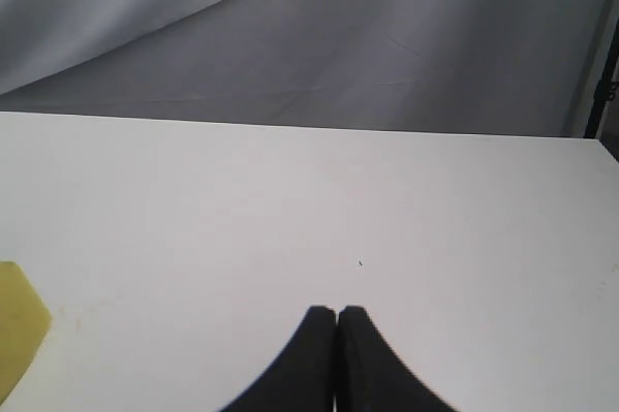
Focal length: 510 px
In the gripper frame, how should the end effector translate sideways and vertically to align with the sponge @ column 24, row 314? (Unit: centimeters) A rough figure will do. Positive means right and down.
(-18, 8)
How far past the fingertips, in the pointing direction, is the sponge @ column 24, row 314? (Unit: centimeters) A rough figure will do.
17
